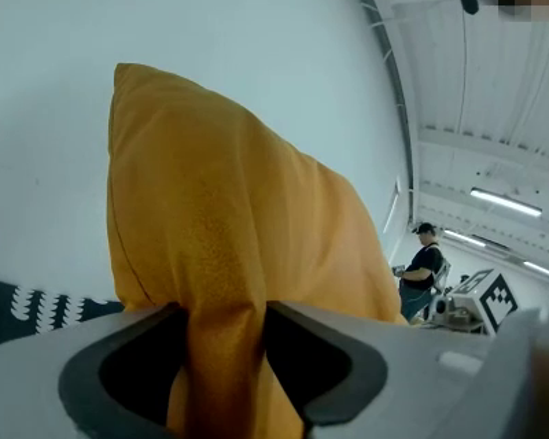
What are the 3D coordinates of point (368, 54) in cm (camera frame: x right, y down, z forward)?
(83.8, -130.4, 139.6)

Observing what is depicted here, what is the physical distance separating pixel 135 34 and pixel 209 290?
60.9 cm

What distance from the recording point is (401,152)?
314.7 cm

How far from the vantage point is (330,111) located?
1.098m

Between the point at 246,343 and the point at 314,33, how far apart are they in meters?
1.252

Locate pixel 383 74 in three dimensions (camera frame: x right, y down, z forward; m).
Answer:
(1.151, -1.380, 1.753)

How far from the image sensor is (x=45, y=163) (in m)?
0.265

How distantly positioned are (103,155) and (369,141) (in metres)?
1.930

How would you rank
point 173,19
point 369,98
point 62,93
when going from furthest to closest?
point 369,98 → point 173,19 → point 62,93

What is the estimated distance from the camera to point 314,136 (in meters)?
1.039

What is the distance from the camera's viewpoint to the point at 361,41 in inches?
49.70

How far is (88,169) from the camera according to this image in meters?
0.344

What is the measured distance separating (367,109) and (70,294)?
2057mm

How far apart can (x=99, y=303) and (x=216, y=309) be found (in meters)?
0.602

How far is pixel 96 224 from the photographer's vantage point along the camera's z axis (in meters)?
0.392

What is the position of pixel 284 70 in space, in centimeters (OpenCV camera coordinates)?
(6.8, -60.5, 74.4)

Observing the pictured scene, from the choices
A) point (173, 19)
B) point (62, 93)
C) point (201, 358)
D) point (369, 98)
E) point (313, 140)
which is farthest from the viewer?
point (369, 98)

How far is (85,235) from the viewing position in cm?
37.8

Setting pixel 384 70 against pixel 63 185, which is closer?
pixel 63 185

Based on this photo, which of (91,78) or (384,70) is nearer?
(91,78)

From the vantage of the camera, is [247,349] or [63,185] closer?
[247,349]

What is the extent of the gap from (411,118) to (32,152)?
3.458 metres

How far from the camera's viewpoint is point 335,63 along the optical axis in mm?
1032
